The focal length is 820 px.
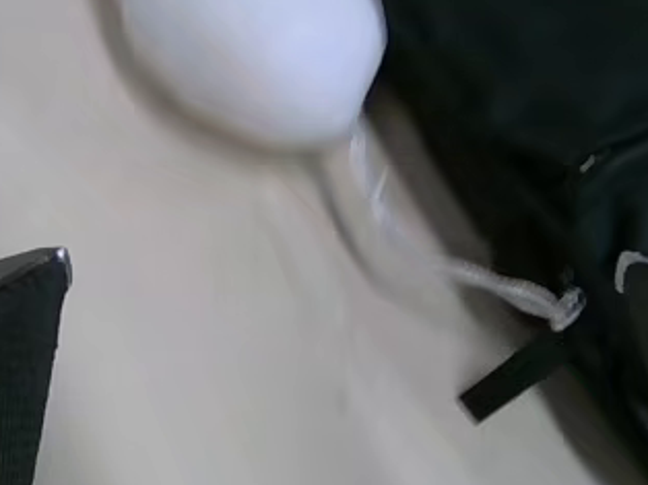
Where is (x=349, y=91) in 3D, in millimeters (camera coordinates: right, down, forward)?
(6, -37, 200)

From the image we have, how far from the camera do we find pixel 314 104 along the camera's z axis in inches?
7.69

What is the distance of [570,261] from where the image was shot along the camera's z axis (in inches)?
6.88

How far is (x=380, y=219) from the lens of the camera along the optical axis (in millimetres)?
207

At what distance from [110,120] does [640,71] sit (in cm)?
12.8

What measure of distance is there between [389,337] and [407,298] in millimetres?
12

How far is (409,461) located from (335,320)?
3.5 centimetres

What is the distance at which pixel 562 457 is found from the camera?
0.589ft

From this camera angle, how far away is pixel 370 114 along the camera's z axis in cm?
22.3

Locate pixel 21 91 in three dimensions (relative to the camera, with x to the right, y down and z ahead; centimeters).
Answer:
(-8.0, -4.0, 20.9)

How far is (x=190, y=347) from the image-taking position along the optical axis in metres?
0.179

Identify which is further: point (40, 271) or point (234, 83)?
point (234, 83)

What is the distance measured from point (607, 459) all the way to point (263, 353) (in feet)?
0.253

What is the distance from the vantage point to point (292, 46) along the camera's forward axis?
7.50 inches

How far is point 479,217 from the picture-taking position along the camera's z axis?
202 millimetres

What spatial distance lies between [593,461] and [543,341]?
0.027 metres

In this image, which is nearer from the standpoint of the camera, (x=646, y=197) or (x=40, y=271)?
(x=40, y=271)

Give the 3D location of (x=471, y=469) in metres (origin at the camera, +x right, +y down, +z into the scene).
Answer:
(0.031, 0.047, 0.176)

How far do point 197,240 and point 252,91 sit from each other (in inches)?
1.48

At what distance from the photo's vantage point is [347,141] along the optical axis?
21.8 cm

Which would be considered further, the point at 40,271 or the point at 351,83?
the point at 351,83
